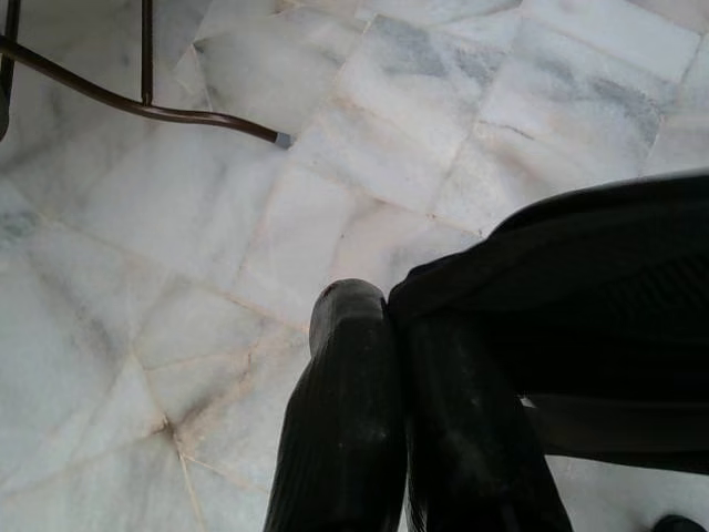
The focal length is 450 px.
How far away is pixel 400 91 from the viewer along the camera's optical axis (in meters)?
0.77

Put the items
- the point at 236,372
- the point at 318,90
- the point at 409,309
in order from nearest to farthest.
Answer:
1. the point at 409,309
2. the point at 236,372
3. the point at 318,90

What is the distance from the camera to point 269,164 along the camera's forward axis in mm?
758

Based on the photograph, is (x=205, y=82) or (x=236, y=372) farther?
(x=205, y=82)

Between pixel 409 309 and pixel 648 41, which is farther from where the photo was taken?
pixel 648 41

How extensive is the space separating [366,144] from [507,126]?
235 millimetres

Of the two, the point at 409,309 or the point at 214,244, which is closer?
the point at 409,309

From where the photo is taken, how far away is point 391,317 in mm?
75

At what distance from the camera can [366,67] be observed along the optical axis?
2.600ft

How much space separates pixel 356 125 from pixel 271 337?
0.38 meters

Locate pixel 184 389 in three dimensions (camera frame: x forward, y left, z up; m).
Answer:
(0.668, 0.262, -0.184)

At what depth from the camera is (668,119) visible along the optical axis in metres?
0.71

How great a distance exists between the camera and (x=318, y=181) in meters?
0.74

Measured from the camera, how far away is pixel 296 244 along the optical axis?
0.71 metres

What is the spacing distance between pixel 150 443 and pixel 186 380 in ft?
0.33

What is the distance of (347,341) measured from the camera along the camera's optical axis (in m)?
0.07

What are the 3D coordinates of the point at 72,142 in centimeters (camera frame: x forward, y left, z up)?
(82.9, 53.7, 23.4)

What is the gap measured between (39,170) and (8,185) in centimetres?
6.3

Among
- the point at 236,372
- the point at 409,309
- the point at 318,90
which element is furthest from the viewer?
the point at 318,90

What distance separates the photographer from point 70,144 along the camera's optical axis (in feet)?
2.72

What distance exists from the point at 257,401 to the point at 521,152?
1.848 ft

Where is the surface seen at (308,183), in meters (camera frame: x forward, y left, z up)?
(0.739, 0.084, 0.138)

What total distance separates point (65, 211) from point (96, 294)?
0.18 metres
